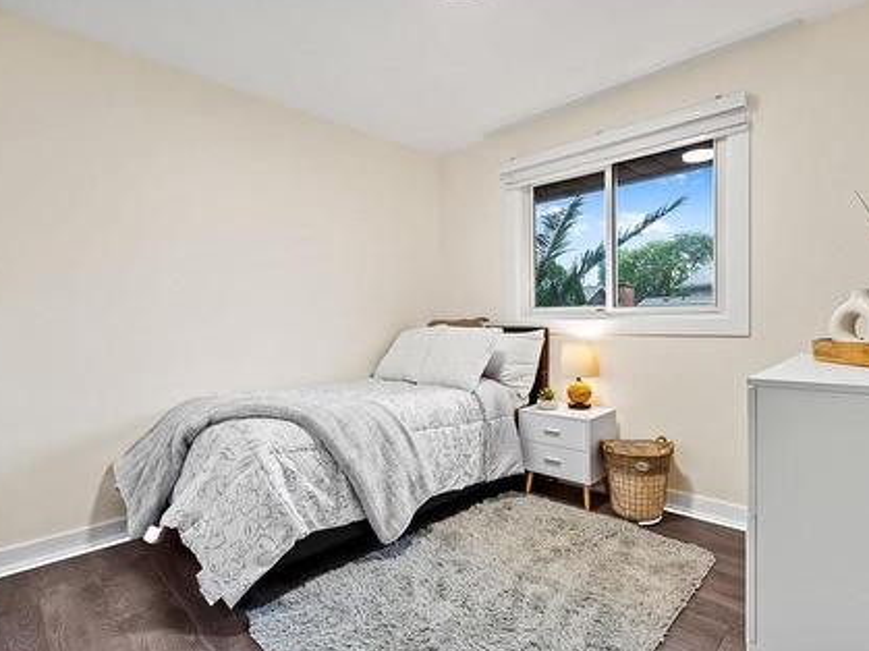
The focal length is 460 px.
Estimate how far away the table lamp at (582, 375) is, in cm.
264.6
